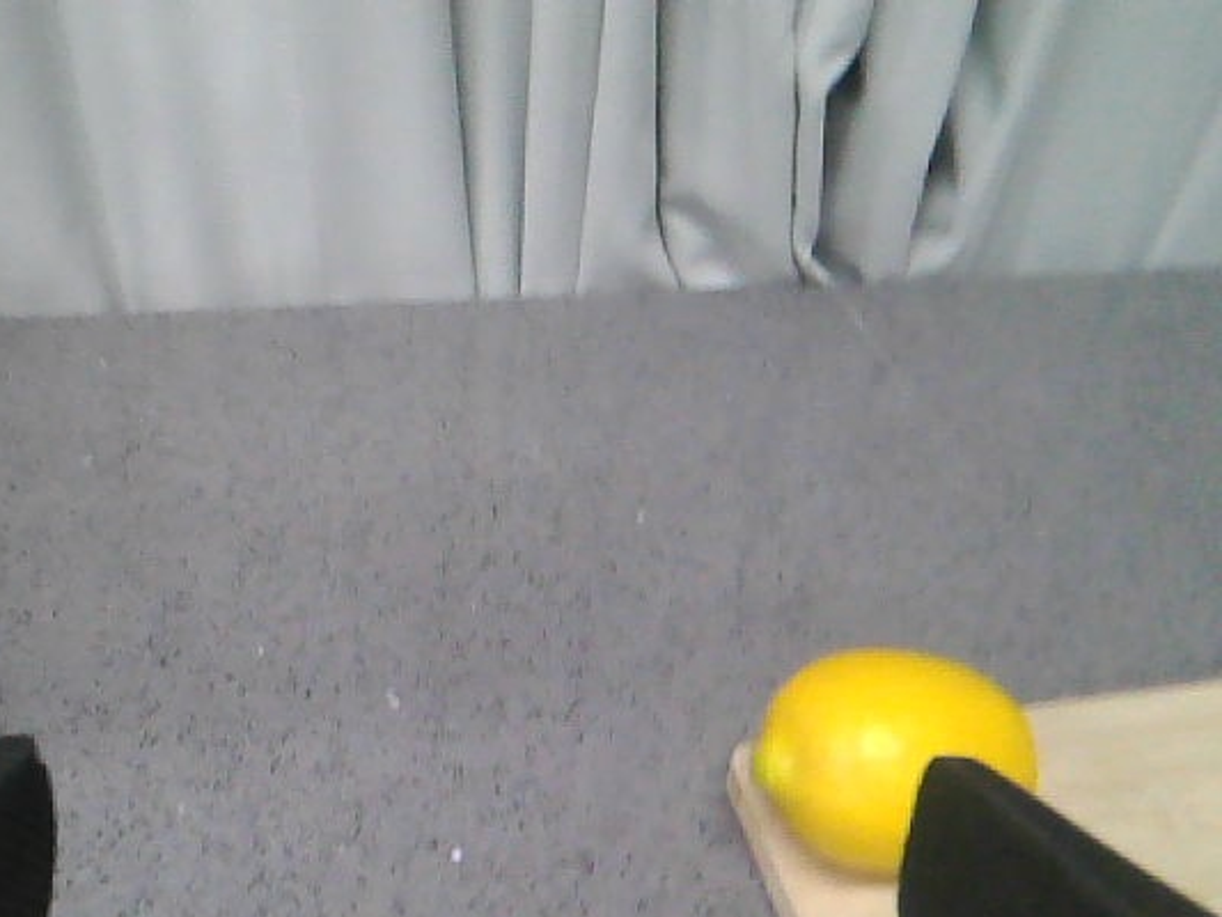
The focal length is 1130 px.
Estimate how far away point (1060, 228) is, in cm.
68.0
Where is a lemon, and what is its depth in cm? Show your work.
Location: (851, 734)
Opposite edges: (781, 813), (994, 682)
Span in pixels = sqrt((994 - 781)^2 + (813 - 682)^2) = 250 px
Actual span: about 7.5 cm
Distance from the camera = focal length * actual span / span in pixels = 1130 * 7.5 / 250 = 33.9 cm
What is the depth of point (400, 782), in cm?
39.7
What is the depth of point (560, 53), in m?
0.551
